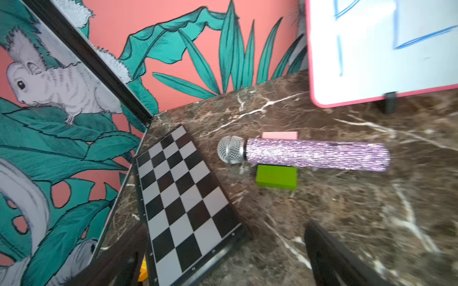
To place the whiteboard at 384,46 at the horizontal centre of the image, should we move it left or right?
left
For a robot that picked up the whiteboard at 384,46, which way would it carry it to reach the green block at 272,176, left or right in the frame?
left
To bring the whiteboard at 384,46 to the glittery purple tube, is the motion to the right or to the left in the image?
left
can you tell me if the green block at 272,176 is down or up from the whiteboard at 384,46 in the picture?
down
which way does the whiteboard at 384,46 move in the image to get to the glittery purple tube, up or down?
down
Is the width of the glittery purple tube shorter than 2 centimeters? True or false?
false
